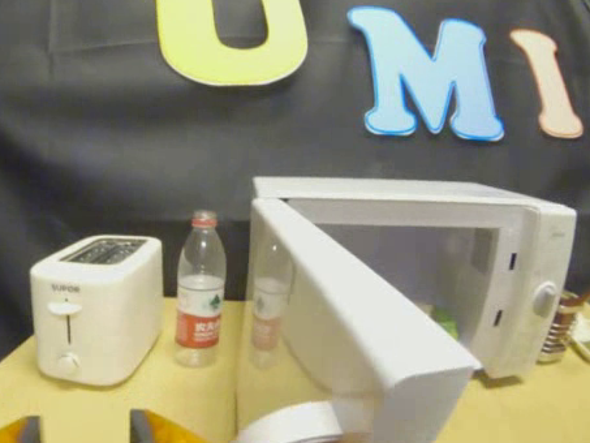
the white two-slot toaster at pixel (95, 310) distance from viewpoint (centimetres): 43
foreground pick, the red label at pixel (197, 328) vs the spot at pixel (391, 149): red label at pixel (197, 328)
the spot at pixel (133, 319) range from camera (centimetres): 50
